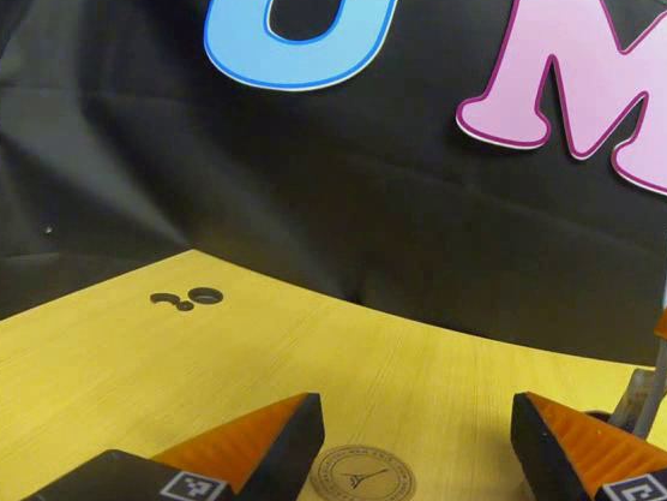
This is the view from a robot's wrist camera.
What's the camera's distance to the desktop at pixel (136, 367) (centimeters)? 36.7 centimeters.
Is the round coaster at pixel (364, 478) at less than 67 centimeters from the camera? Yes.
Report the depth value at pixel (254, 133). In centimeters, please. 53.7 centimeters.
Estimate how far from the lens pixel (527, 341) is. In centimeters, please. 54.5 centimeters.
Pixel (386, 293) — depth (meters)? 0.600 meters.
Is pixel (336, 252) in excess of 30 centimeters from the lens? Yes.
